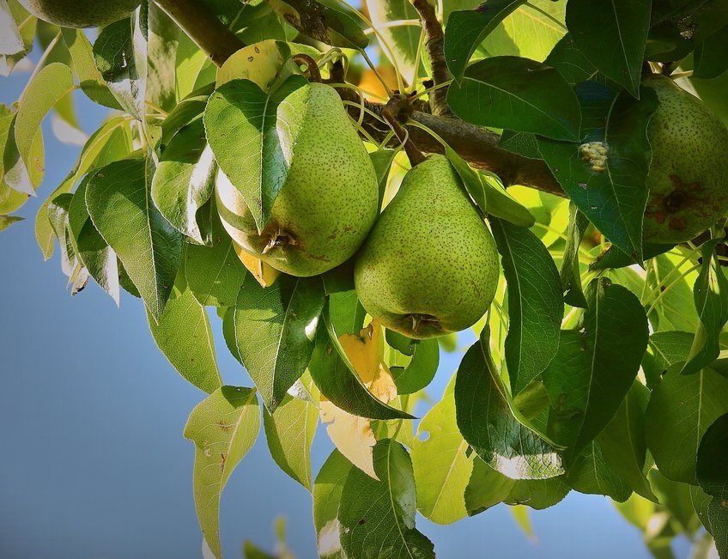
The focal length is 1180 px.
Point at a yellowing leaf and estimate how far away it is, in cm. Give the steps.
Position in the image: (376, 382)
Opposite edges: (352, 463), (374, 320)
Apparent size = √((374 − 352)² + (463 − 320)²) = 145 px
Actual size ≈ 7.3 cm
Distance from the camera = focal length × actual size ÷ apparent size = 1180 × 7.3 ÷ 145 = 59.4 cm
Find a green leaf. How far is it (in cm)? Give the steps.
Position in the image: (595, 366)
Opposite edges: (564, 455), (624, 288)
Apparent size = √((624 − 564)² + (455 − 288)²) = 177 px
Actual size ≈ 8.5 cm
Distance from the camera = focal length × actual size ÷ apparent size = 1180 × 8.5 ÷ 177 = 56.7 cm
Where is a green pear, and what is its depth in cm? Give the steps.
Position in the image: (310, 190)
Opposite edges: (286, 272), (337, 95)
Apparent size = √((337 − 286)² + (272 − 95)²) = 184 px
Actual size ≈ 8.0 cm
Distance from the camera = focal length × actual size ÷ apparent size = 1180 × 8.0 ÷ 184 = 51.3 cm
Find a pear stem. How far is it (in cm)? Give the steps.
Position in the image: (402, 134)
Opposite edges: (391, 96), (415, 164)
Apparent size = √((415 − 391)² + (164 − 96)²) = 72 px
Actual size ≈ 3.6 cm
Distance from the camera = focal length × actual size ÷ apparent size = 1180 × 3.6 ÷ 72 = 59.0 cm
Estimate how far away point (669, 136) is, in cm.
53.4
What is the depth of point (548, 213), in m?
0.78
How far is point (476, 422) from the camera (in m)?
0.56
